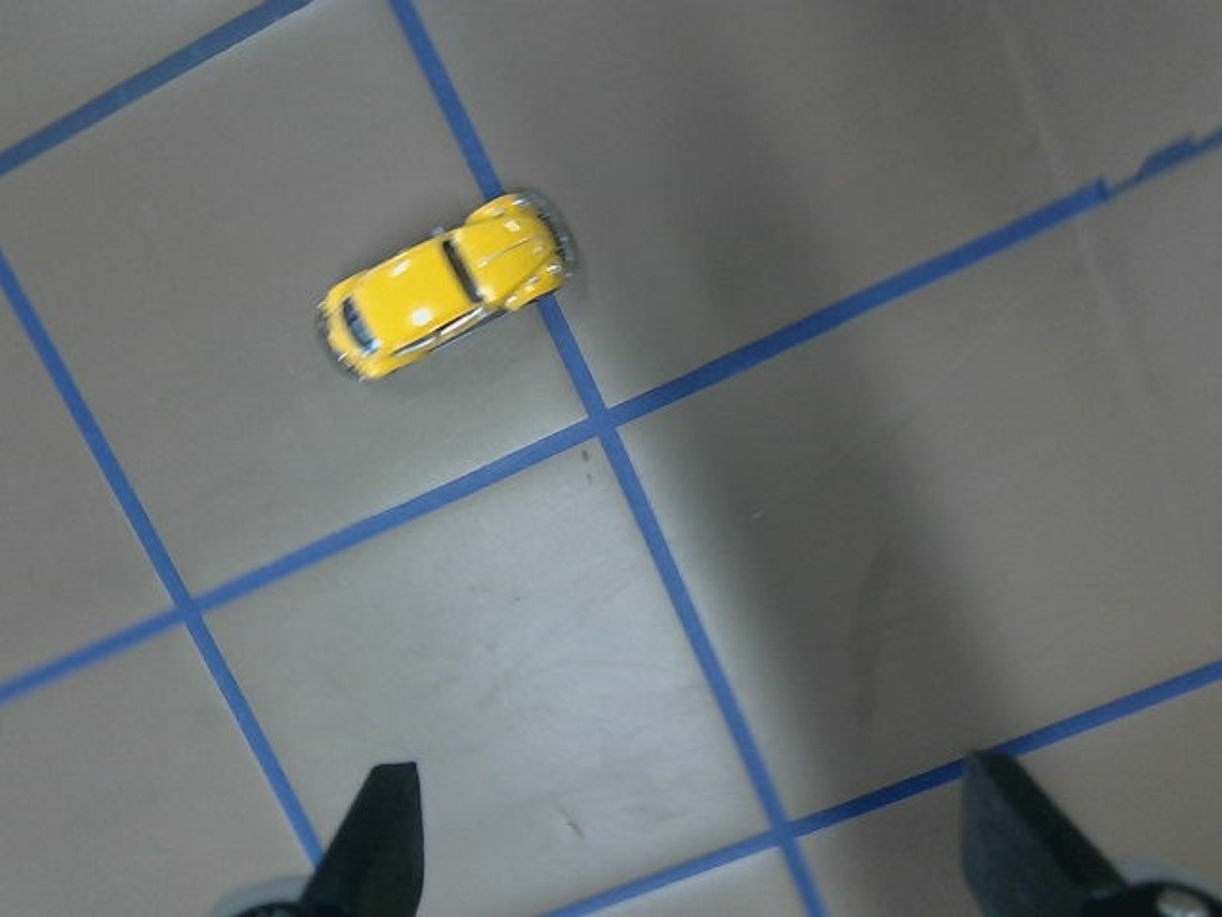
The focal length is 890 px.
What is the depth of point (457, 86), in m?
0.415
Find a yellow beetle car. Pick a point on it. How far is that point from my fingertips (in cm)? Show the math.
Where the fingertips would meet: pixel (684, 779), depth ≈ 16.0 cm
Yellow beetle car: pixel (478, 272), depth ≈ 40.1 cm
Forward = object depth - fingertip depth = 40.1 - 16.0 = 24.1 cm
Right of the fingertips ≈ -7.5 cm
Down from the fingertips ≈ -14.3 cm
Straight-line distance = √(forward² + right² + down²) = √(24.1² + (-7.5)² + (-14.3)²) = 29.0 cm
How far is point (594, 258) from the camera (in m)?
0.426
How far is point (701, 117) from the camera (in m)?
0.411
